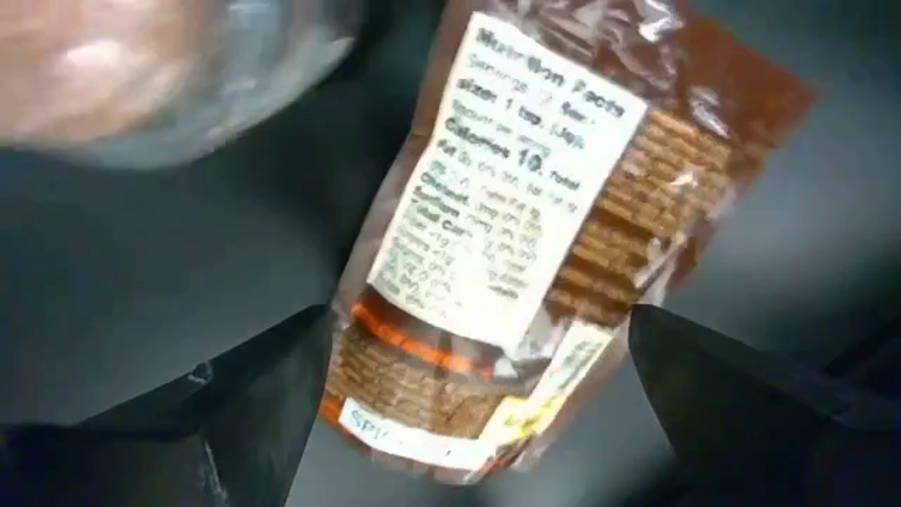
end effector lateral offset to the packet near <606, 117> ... Right by 19 mm
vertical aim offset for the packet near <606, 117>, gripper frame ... Up by 49 mm
